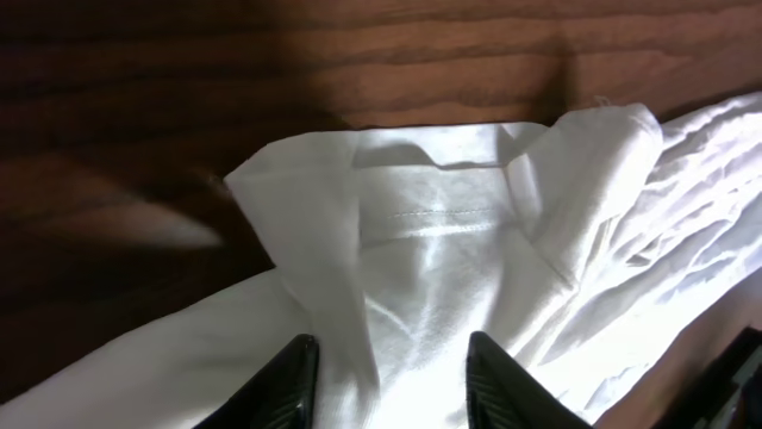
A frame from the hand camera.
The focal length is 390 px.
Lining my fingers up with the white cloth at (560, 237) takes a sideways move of 2.5 inches to the right.
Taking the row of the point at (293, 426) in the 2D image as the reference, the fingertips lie above it.
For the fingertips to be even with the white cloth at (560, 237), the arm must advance 1.9 inches.
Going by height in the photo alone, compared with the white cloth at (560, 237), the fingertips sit lower.
